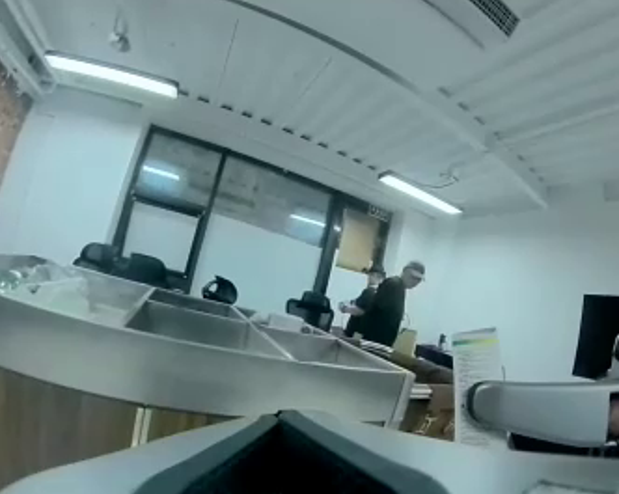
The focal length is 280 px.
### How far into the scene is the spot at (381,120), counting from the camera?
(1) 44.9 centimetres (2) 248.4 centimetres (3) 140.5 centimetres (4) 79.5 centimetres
2

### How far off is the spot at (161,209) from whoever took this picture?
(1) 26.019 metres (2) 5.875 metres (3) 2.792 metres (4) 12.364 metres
3

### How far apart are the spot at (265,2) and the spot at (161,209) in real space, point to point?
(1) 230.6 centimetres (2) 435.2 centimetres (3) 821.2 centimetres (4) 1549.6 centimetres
1

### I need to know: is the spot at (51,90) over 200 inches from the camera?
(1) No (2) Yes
1

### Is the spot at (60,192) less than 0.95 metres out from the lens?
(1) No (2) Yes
1

